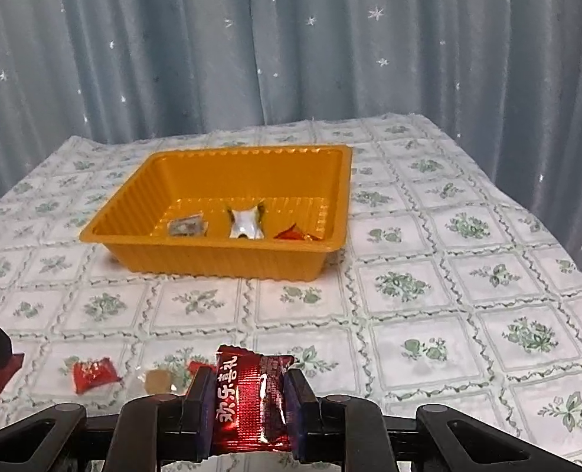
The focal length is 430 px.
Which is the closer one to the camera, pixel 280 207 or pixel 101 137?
pixel 280 207

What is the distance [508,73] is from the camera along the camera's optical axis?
89.3 centimetres

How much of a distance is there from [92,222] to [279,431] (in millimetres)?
403

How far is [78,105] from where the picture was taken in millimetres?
862

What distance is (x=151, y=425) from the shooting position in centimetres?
7.7

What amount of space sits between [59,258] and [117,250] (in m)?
0.13

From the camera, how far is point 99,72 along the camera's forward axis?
847 millimetres

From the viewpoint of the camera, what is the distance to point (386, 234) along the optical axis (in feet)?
1.62

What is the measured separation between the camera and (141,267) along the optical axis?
0.46 meters

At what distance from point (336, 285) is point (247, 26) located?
0.60 meters

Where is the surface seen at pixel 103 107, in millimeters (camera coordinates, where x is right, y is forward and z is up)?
(-408, 890, 293)

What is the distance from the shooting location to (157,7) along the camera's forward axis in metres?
0.82

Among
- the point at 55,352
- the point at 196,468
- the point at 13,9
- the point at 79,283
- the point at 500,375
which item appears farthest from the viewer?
the point at 13,9

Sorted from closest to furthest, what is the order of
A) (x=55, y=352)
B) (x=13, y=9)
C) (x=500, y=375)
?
(x=500, y=375)
(x=55, y=352)
(x=13, y=9)

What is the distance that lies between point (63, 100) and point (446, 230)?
828 mm

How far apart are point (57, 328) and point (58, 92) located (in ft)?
2.21

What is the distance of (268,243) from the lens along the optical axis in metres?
0.39

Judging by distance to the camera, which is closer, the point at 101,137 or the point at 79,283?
the point at 79,283

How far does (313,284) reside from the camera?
43.1 centimetres

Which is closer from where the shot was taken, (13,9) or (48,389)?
(48,389)

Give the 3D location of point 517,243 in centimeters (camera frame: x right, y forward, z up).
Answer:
(26.0, 45.8, -0.3)

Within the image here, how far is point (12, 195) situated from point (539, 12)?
1131 mm

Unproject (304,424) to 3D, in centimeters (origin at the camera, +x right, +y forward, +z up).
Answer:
(0.4, 9.3, -4.2)
